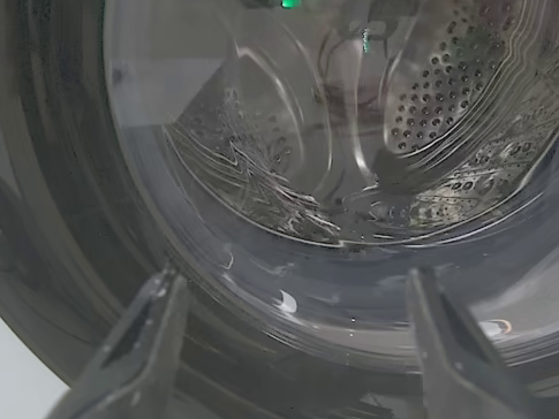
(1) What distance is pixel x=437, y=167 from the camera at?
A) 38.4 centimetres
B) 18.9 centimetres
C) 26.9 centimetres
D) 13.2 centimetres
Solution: A) 38.4 centimetres
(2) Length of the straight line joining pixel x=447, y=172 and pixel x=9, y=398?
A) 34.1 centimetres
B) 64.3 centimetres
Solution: A) 34.1 centimetres
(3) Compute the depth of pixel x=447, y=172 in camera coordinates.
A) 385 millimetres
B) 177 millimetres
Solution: A) 385 millimetres
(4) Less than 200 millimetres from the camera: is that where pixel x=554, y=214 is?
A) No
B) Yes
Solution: A) No
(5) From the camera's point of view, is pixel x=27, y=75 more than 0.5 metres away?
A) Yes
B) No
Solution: B) No
